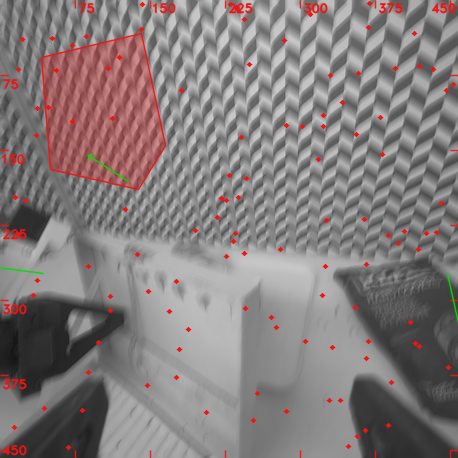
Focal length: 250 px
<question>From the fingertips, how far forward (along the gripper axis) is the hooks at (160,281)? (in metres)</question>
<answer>0.139m</answer>
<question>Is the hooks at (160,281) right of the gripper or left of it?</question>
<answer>left</answer>
